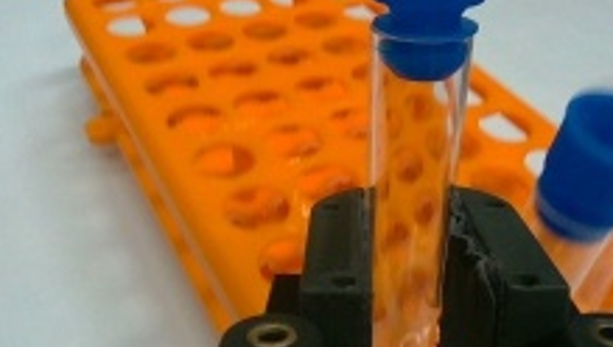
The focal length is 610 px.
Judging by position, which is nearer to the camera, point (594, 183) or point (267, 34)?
point (594, 183)

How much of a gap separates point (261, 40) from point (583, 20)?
0.227 m

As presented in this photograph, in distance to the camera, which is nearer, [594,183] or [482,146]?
[594,183]

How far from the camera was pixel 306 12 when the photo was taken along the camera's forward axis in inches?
10.07

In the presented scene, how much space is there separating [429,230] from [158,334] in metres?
0.136

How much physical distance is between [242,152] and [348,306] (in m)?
0.116

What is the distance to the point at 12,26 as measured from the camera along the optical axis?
13.20 inches

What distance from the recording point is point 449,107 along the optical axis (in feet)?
0.239

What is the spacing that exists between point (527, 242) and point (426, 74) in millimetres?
29

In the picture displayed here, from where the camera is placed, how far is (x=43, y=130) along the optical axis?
0.885ft

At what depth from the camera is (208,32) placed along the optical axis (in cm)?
24.1

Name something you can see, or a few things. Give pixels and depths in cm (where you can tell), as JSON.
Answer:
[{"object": "orange rack", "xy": [219, 96], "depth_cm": 20.7}, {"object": "clear test tube", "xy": [415, 152]}]

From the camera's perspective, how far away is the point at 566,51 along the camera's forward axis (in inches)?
13.39

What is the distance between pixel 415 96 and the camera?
7.1cm

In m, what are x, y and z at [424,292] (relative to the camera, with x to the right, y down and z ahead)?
(0.017, 0.017, 0.084)

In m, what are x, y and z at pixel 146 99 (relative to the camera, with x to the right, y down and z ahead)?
(-0.051, -0.024, 0.204)

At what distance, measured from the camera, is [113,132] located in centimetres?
24.1

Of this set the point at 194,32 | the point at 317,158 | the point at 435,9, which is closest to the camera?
the point at 435,9
